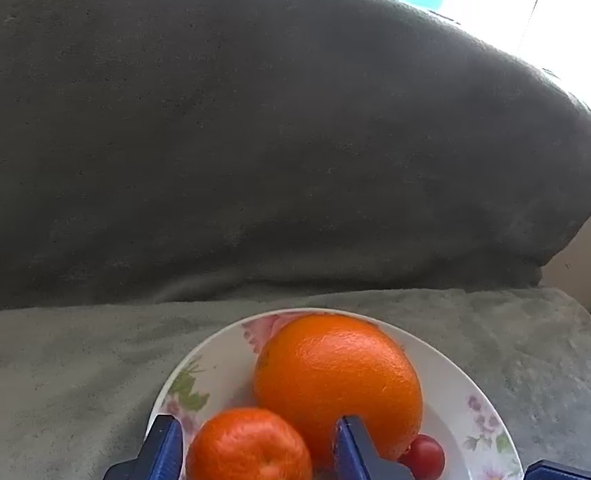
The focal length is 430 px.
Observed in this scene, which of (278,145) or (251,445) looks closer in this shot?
(251,445)

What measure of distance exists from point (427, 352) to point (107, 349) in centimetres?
17.1

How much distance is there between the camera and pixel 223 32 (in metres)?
0.187

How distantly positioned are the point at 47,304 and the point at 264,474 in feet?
0.619

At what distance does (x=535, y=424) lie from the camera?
243mm

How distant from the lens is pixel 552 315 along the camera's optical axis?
36.5 centimetres

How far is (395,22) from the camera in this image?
0.708 feet

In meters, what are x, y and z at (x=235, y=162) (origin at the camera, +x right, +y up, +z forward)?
(-0.032, 0.043, 0.233)

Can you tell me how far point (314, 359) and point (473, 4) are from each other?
130.4 cm

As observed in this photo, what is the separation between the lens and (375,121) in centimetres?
25.1

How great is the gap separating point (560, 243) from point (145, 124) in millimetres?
407

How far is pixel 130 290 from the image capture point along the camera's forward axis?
0.255 meters

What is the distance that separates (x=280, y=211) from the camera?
0.870ft

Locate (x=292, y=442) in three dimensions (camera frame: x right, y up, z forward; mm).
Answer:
(0, -64, 127)

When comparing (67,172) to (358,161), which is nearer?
(67,172)

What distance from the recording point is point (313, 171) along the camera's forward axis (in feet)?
0.840

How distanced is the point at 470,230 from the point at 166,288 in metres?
0.244

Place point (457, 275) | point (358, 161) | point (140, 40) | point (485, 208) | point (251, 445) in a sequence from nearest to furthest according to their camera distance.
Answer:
point (251, 445) → point (140, 40) → point (358, 161) → point (485, 208) → point (457, 275)

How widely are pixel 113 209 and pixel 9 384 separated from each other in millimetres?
107

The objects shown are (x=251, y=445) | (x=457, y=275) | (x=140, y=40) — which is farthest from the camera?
(x=457, y=275)

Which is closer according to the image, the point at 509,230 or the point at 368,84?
the point at 368,84

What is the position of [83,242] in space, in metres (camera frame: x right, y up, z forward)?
(-0.118, 0.002, 0.224)

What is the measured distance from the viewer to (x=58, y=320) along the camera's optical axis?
0.205 metres
